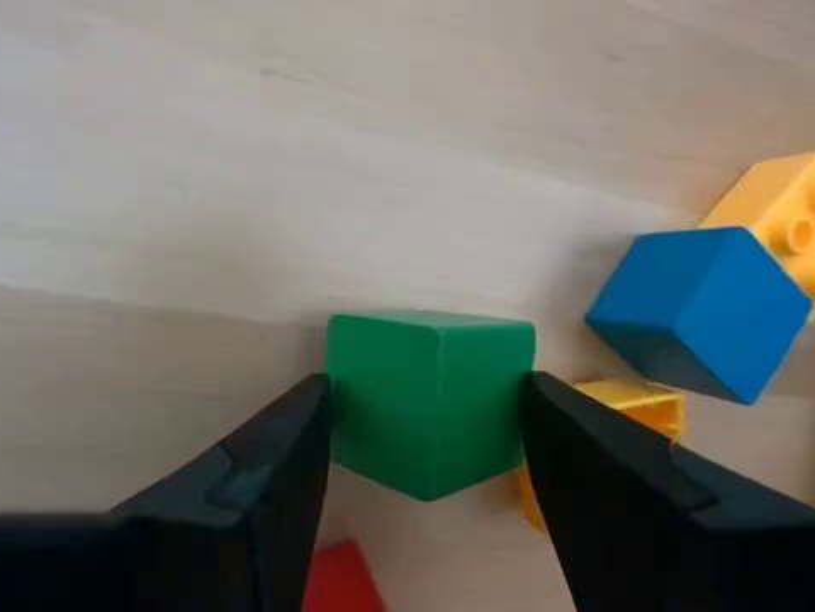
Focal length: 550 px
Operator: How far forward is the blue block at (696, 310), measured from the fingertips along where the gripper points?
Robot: 1.3 centimetres
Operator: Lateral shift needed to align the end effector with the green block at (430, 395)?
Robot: Left: 0.3 centimetres
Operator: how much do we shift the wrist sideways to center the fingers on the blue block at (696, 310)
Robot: Right: 5.6 centimetres
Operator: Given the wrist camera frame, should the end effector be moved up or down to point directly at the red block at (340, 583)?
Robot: Down
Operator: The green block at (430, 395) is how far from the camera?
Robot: 9.1 centimetres
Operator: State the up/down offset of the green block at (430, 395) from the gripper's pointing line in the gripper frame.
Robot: Up: 1.0 centimetres
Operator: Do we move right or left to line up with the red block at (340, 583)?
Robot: Left
